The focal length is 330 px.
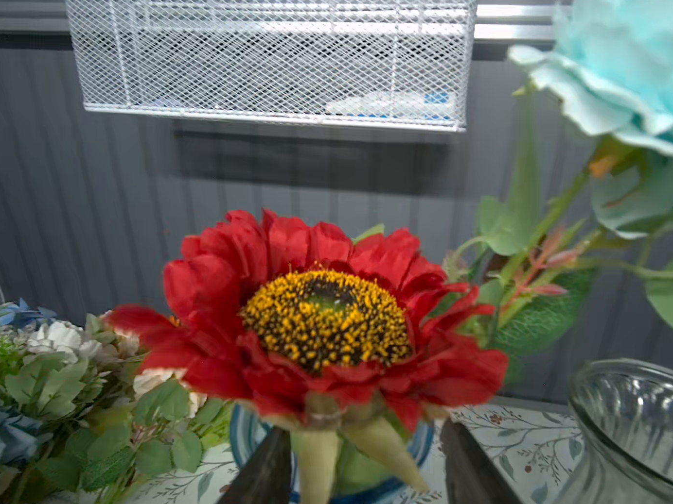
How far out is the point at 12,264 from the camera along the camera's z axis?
2.155 feet

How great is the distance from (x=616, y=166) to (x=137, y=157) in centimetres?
58.1

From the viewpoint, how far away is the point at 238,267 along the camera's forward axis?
0.443 feet

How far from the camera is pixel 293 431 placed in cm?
9.5

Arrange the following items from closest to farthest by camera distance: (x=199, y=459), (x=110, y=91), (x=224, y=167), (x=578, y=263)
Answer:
(x=578, y=263), (x=110, y=91), (x=199, y=459), (x=224, y=167)

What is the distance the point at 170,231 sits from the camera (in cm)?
54.9

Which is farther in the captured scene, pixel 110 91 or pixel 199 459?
pixel 199 459

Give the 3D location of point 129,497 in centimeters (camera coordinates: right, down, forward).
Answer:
(-21.2, 24.0, 36.4)

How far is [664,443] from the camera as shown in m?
0.180

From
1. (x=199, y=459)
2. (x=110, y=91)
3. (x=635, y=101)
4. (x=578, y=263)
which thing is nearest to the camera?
(x=635, y=101)

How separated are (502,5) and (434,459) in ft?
1.607

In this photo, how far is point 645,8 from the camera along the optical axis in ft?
0.230

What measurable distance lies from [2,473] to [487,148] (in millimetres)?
562

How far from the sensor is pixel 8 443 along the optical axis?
313mm

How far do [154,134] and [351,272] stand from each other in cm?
48.0

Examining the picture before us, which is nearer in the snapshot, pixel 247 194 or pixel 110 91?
pixel 110 91

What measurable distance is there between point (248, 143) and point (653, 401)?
0.485 meters

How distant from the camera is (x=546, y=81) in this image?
8.4 cm

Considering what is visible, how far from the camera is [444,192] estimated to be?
0.419m

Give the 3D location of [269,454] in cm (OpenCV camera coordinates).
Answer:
(-1.5, 4.4, 7.8)

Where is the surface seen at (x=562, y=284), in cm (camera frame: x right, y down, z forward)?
(8.9, 1.2, 11.9)

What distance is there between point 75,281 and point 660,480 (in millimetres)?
784

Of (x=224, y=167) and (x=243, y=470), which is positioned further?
(x=224, y=167)
